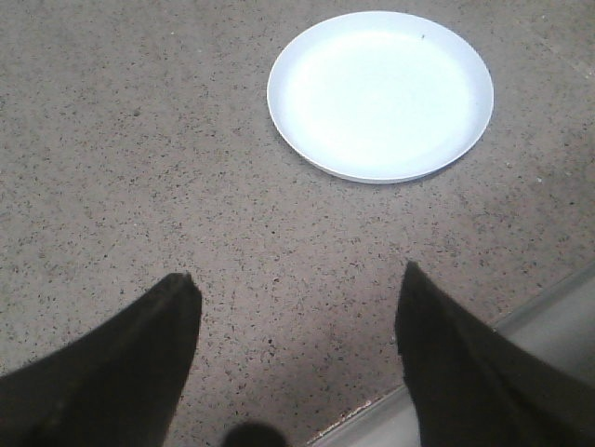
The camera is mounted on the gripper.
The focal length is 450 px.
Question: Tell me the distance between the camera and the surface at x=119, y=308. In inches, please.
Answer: about 12.5 inches

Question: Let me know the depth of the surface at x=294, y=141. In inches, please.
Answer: about 14.3 inches

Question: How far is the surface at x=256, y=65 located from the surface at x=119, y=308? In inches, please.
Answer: about 9.6 inches

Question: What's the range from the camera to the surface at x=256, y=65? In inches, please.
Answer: about 16.8 inches

